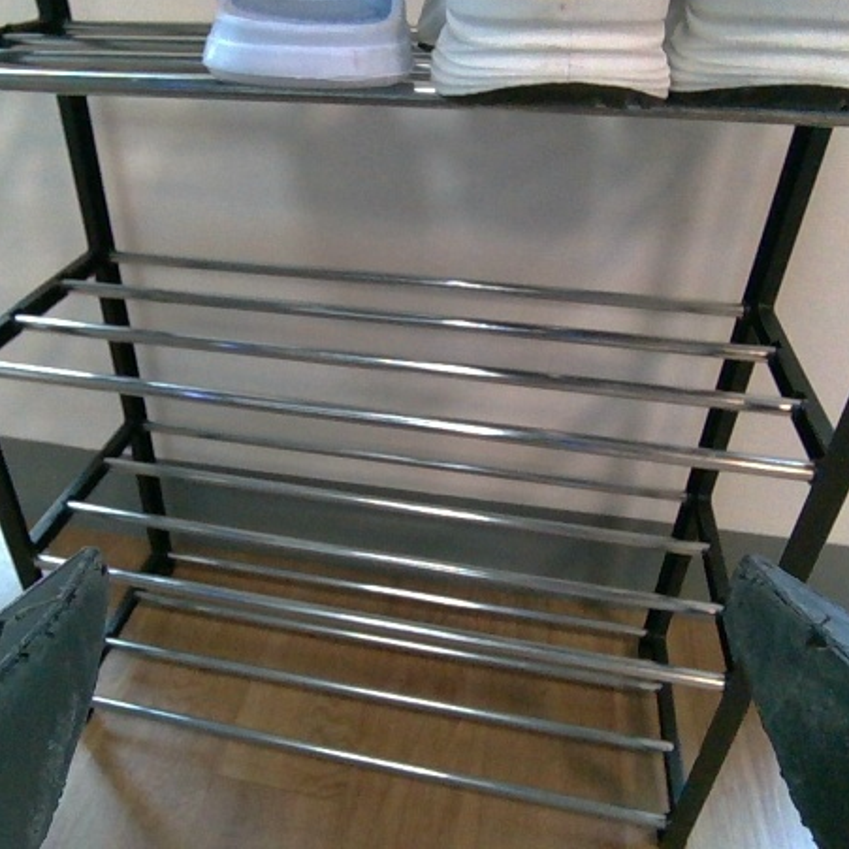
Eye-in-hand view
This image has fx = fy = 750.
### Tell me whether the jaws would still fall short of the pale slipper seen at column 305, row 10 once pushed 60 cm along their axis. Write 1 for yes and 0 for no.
0

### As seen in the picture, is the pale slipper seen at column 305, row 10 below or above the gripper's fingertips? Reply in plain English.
The pale slipper seen at column 305, row 10 appears above the gripper's fingertips in the picture.

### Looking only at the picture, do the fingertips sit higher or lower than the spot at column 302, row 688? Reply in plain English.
The fingertips are higher in the picture.

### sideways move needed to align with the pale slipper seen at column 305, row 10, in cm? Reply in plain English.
The side offset from the fingertips to the pale slipper seen at column 305, row 10 works out to 3.1 cm to the left.

